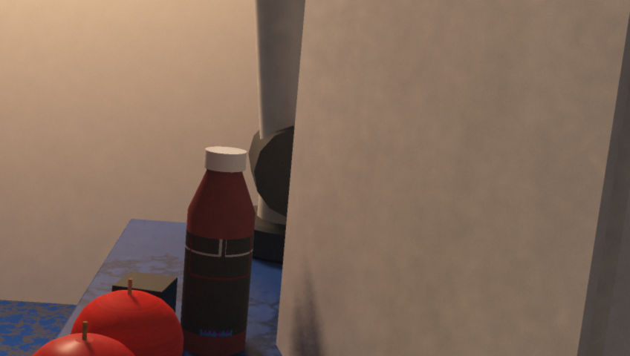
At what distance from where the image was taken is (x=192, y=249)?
0.64 metres

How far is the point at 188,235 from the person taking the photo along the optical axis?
64.1cm

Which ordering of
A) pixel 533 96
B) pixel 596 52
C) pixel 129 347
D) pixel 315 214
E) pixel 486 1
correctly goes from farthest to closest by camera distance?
pixel 315 214 > pixel 129 347 > pixel 486 1 > pixel 533 96 > pixel 596 52

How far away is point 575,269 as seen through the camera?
284 millimetres

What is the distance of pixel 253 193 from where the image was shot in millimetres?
2859

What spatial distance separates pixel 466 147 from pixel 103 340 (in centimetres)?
24.3

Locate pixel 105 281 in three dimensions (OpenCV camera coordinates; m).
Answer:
(-0.184, 0.091, 0.788)

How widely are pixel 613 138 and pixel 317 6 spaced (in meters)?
0.36

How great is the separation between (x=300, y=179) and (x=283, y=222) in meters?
0.28

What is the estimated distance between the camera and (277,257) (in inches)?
34.76

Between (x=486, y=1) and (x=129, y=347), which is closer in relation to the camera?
(x=486, y=1)

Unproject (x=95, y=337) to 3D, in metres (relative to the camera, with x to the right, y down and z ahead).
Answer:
(-0.121, 0.089, 0.494)

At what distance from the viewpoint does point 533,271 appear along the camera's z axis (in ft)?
1.02

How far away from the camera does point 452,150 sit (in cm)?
37.8

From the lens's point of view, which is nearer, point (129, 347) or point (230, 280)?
point (129, 347)

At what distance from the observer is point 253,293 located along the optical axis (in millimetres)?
792

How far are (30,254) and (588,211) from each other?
2.78 metres
